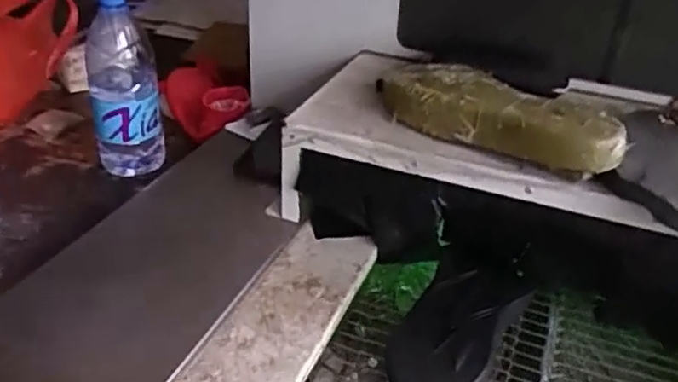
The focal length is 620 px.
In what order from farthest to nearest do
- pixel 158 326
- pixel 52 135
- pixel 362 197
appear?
pixel 52 135, pixel 362 197, pixel 158 326

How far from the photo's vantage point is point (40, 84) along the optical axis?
103.5cm

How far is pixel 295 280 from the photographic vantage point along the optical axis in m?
0.689

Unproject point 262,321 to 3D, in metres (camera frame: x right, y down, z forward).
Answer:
(-0.077, 0.133, 0.633)

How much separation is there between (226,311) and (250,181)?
0.243 m

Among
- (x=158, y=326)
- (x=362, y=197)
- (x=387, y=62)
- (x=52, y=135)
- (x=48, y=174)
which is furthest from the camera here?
(x=52, y=135)

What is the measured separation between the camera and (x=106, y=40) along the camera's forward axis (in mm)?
828

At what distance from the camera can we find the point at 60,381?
528 mm

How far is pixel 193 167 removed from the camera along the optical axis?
33.10 inches

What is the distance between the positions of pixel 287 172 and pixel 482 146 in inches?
8.68

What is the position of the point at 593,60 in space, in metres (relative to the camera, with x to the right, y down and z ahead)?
(0.319, -0.163, 0.784)

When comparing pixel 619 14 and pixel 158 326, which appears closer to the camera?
pixel 158 326

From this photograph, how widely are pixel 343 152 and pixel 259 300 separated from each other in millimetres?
181

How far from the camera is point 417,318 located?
0.647 m

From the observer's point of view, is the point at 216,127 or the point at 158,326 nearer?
the point at 158,326

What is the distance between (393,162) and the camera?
65.1 cm

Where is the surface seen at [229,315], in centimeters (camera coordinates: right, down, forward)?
(-11.0, 12.6, 63.0)

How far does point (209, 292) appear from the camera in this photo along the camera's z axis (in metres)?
0.633

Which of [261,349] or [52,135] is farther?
[52,135]

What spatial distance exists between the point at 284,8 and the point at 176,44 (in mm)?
345

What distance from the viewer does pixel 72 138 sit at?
0.997m

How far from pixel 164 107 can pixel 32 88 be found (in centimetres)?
22.2

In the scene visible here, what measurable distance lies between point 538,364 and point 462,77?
31.2 centimetres
